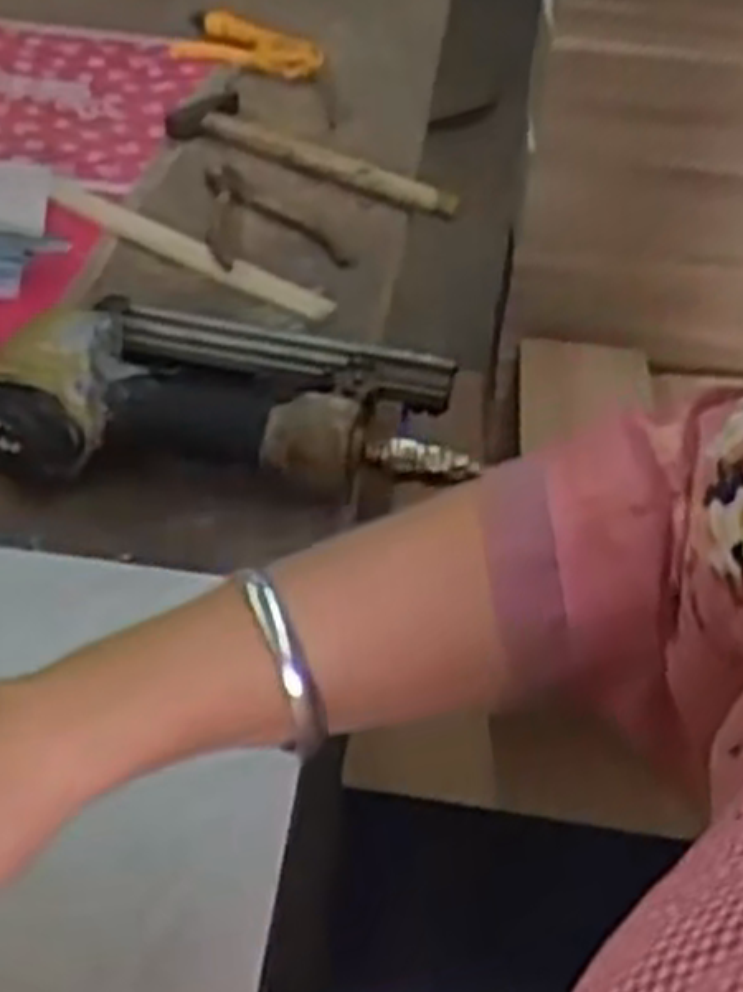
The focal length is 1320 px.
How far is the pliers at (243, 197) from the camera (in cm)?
92.1
